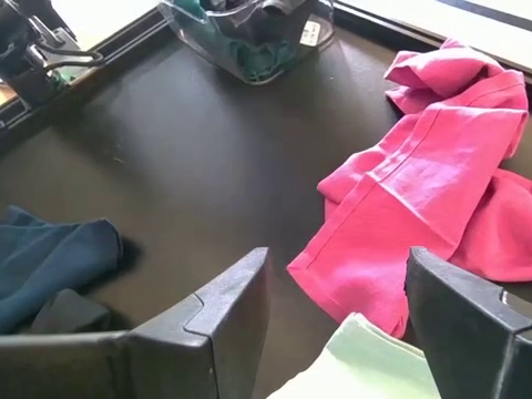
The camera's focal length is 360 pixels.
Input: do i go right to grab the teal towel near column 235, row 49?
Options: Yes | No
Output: No
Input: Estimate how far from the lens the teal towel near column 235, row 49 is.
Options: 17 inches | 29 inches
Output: 17 inches
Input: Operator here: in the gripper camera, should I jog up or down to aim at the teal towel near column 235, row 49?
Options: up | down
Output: up
